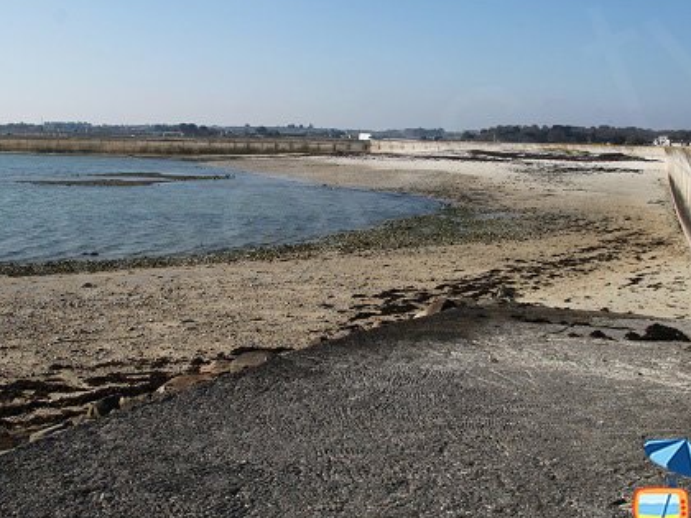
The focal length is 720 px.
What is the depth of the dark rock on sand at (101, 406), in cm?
560.9
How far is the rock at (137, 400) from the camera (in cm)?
558.2
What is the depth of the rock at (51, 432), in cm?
505.5
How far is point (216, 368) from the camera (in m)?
6.77
